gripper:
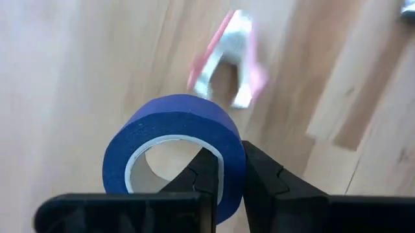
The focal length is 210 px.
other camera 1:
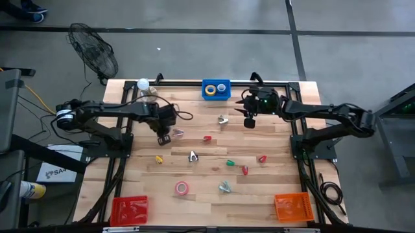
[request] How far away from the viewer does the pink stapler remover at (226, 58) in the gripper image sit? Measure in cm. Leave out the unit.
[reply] 14.0
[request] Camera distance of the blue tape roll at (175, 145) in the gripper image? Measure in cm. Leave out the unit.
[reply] 15.5
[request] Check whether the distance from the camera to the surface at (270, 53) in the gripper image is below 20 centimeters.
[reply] yes
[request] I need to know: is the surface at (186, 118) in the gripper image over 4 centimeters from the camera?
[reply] yes
